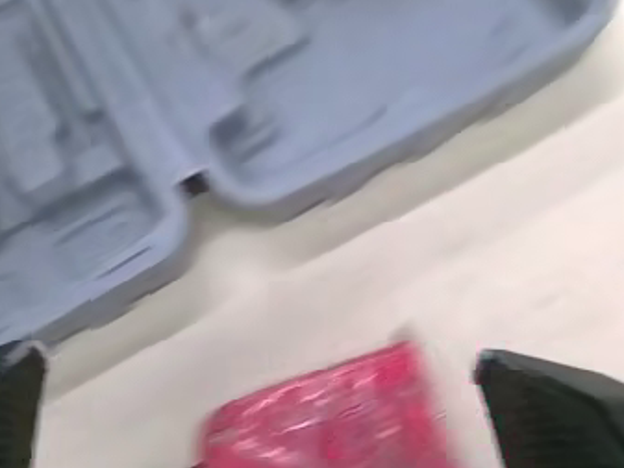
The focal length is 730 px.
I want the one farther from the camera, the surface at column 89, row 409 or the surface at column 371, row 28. surface at column 371, row 28
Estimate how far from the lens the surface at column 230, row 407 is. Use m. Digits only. 0.168
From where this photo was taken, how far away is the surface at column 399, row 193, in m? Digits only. 0.203
